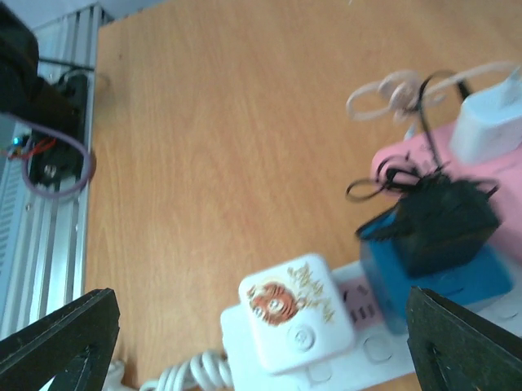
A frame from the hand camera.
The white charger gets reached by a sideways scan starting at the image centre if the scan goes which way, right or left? right
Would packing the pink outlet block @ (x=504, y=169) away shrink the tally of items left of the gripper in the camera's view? no
